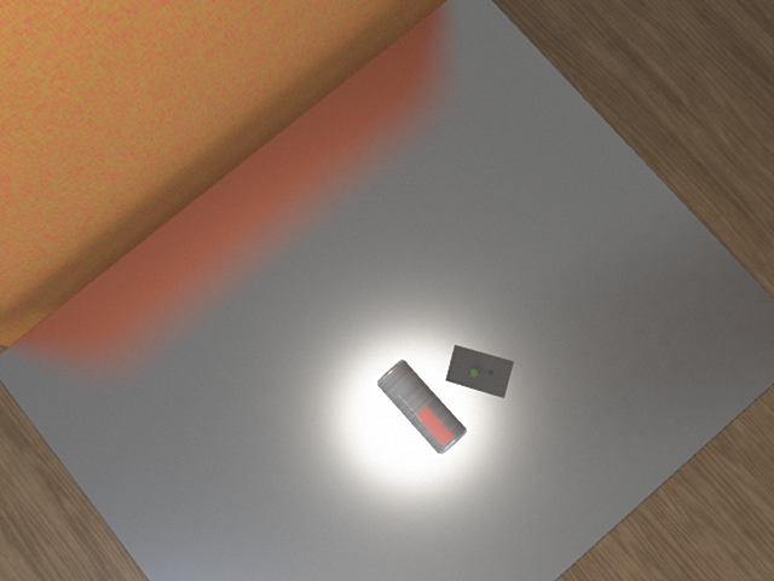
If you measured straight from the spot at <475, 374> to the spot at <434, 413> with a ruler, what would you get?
3.4 inches
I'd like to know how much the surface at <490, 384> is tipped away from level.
0 deg
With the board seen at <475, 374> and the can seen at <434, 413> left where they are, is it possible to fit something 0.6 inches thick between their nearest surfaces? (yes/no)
yes
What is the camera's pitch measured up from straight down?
10 deg
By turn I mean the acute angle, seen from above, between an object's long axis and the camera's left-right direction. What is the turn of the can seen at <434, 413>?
48 deg
